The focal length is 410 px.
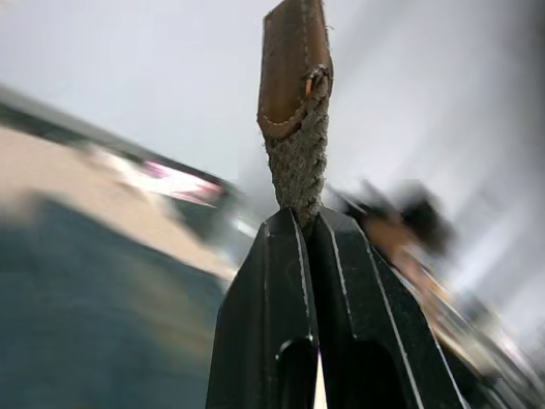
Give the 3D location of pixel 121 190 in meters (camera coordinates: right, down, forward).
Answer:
(-0.258, -0.025, 0.697)

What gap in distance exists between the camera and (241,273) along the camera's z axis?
73 mm

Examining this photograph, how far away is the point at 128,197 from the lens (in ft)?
2.27

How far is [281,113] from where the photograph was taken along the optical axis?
95 millimetres

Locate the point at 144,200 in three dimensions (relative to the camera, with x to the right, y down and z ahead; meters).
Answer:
(-0.224, -0.007, 0.713)

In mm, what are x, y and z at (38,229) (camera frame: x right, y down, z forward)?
(-226, 24, 392)

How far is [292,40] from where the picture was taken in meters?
0.10

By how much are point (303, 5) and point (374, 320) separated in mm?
82

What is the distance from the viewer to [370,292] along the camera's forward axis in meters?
0.07

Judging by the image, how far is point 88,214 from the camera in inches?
20.19

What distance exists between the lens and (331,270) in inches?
2.79

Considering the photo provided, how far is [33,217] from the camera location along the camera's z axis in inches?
15.98

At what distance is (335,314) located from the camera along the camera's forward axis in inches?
2.55
